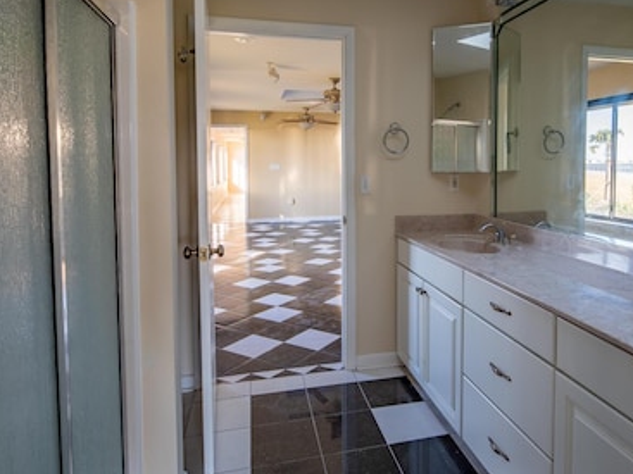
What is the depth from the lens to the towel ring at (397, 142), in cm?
271.7
